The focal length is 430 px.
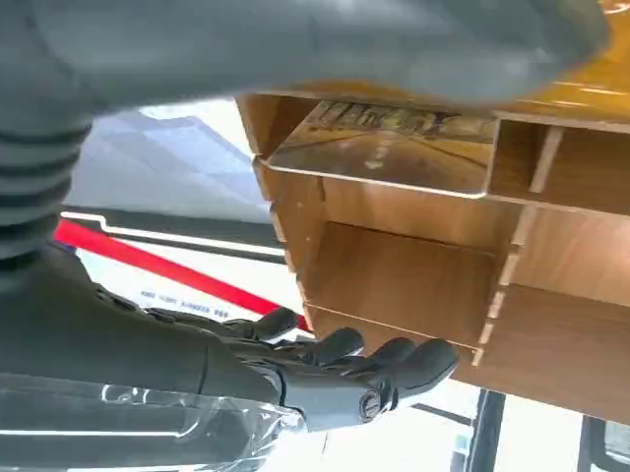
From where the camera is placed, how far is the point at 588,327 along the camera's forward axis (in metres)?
0.222

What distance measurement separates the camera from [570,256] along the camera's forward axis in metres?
0.211

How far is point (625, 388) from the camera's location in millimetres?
204

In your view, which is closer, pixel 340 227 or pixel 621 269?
pixel 621 269

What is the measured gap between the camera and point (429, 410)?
3.384 m

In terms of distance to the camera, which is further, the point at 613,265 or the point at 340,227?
the point at 340,227

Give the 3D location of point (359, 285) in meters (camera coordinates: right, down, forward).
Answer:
(0.028, 0.031, 0.265)

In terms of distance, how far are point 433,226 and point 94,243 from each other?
2.499ft

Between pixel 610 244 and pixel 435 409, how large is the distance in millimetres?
3561

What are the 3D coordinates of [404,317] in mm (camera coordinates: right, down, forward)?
(53, 48, 249)

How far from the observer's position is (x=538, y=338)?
0.231 meters

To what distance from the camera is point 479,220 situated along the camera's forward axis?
0.747ft

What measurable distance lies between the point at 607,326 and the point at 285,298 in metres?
3.215

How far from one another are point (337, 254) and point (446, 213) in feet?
0.246

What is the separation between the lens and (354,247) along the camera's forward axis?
277 millimetres

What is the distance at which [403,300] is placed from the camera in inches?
10.00
